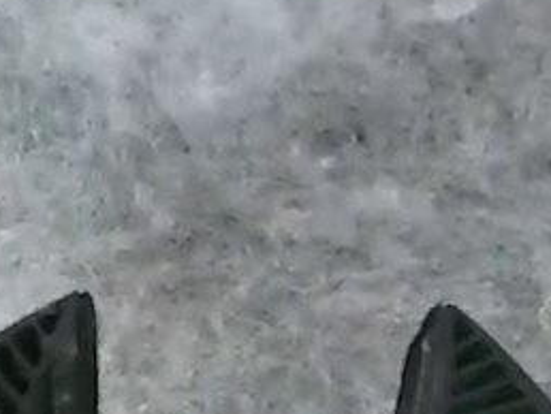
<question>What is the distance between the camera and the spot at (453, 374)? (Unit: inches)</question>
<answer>4.7in.</answer>
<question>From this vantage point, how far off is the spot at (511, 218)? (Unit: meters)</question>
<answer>0.152m.</answer>
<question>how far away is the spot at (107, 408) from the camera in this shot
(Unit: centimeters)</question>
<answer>14.4cm.</answer>
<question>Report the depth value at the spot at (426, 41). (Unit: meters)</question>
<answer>0.145m.</answer>
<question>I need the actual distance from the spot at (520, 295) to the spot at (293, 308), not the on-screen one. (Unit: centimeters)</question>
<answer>3.4cm.</answer>
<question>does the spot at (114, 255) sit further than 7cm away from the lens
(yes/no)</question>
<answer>Yes.</answer>
